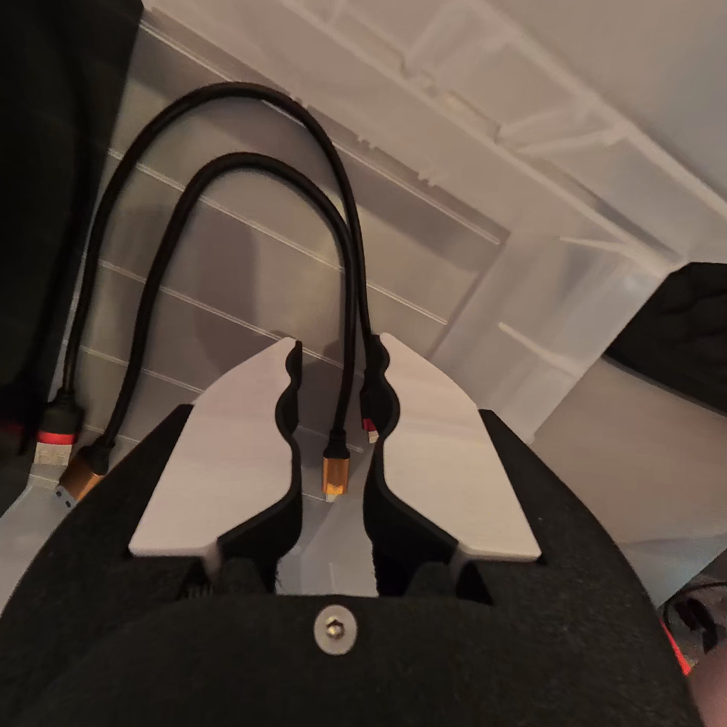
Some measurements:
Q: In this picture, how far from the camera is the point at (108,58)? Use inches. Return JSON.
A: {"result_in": 3.6}
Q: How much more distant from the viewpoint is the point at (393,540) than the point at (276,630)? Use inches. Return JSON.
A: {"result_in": 0.9}
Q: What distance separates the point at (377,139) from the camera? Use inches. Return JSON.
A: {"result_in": 4.5}
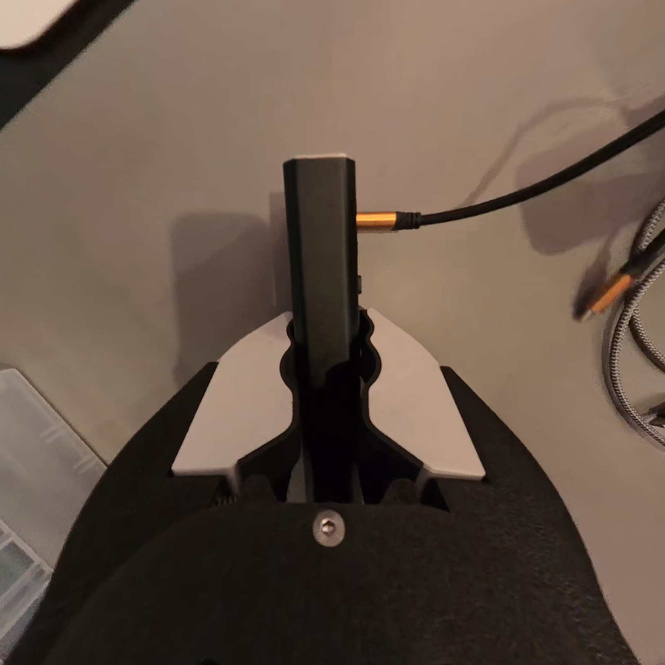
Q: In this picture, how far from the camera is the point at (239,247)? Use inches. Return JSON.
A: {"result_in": 5.6}
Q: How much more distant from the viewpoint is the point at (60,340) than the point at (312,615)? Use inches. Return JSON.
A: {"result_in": 4.3}
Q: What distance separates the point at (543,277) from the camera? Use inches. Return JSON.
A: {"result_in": 5.9}
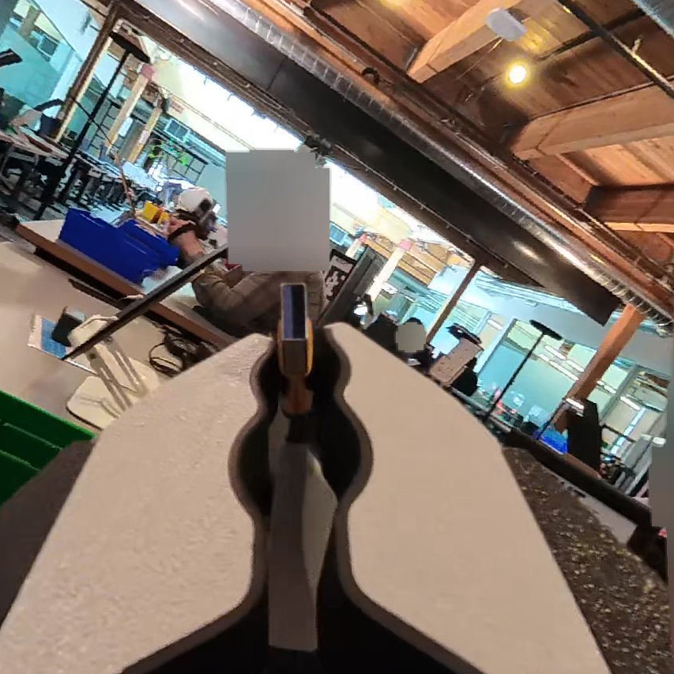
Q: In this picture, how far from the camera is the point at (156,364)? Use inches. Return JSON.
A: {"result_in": 58.1}
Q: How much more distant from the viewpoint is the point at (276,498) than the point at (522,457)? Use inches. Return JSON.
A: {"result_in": 1.5}
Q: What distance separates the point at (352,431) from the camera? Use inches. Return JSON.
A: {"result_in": 3.8}
